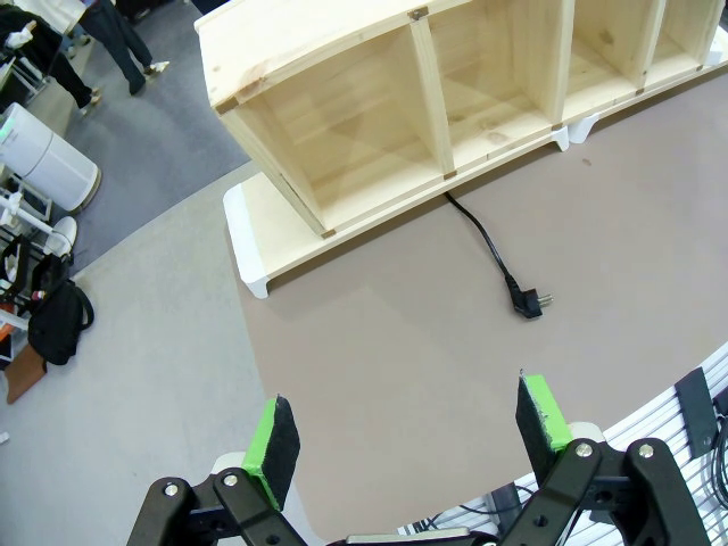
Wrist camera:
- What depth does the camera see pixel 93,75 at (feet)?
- 10.1 feet
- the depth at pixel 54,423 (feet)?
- 5.6 feet
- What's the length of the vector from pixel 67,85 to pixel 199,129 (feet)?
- 5.5 feet
